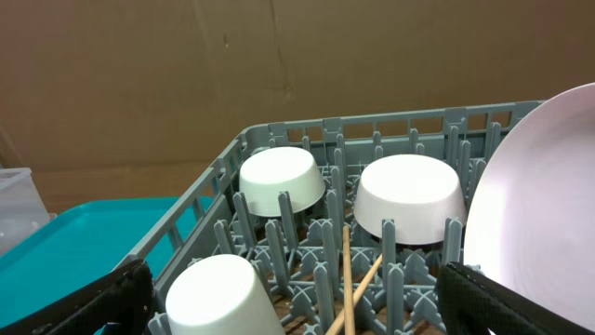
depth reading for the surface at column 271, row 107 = 23.9 inches
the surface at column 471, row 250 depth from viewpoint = 10.0 inches
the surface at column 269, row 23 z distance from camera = 21.2 inches
